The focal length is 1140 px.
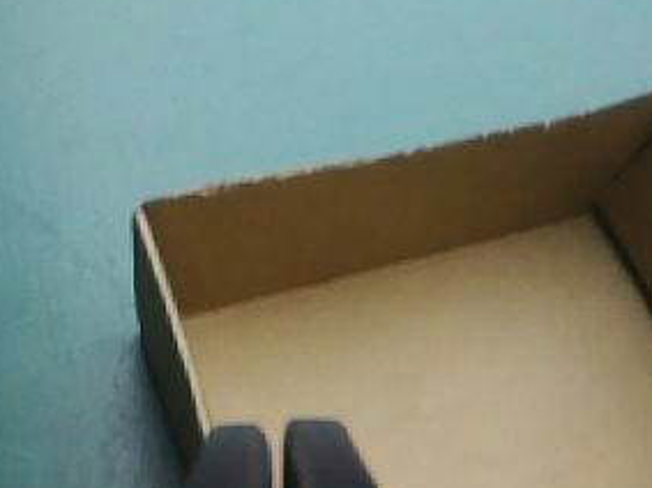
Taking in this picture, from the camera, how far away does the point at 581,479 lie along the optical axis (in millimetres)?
535

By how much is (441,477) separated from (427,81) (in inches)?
9.91

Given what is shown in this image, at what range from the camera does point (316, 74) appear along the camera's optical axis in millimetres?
670

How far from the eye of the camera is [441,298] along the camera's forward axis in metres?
0.584

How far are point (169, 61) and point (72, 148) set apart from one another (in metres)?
0.085

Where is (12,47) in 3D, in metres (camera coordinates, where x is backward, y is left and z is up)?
(-0.661, 0.185, 0.116)

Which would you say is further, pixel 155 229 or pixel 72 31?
pixel 72 31

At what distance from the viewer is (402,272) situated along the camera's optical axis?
591mm

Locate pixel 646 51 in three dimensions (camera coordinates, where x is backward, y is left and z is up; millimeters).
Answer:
(-706, -195, 118)

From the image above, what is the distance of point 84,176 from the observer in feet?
2.010

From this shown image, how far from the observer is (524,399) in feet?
1.824

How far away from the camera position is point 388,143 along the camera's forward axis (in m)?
0.646

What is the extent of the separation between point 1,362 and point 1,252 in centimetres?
6.5

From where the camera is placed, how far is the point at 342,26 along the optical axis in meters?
0.695

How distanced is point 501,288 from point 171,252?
18.4 centimetres

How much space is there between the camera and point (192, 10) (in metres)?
0.691

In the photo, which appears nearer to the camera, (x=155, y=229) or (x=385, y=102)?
(x=155, y=229)

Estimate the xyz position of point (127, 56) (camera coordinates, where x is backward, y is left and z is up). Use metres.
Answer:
(-0.664, 0.117, 0.111)

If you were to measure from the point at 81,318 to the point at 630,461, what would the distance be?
27.1 cm

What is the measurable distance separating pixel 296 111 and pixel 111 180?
115mm
